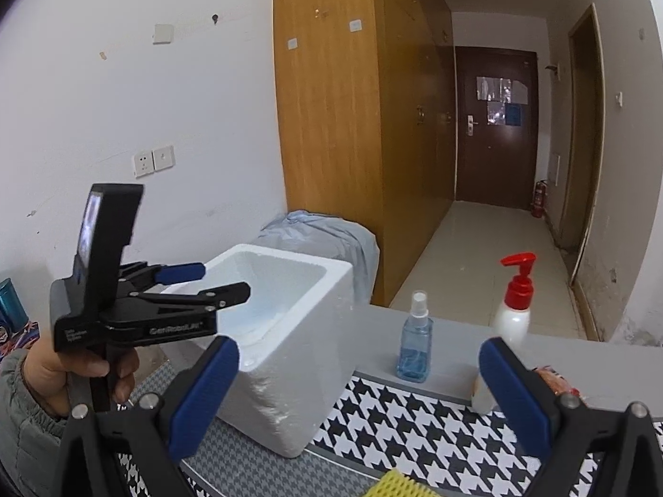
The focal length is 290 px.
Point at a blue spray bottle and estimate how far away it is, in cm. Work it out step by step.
Position in the image: (415, 345)
Endpoints: (401, 334), (432, 339)
Size in the image = √((432 - 401)² + (339 - 334)²) = 31 px
Actual size ≈ 3.7 cm
Depth = focal length · actual size / size in the image = 290 · 3.7 / 31 = 34.6 cm
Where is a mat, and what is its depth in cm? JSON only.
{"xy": [429, 435], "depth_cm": 27.7}
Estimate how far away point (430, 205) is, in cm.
236.9
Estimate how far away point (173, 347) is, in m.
0.237
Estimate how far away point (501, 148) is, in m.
3.091
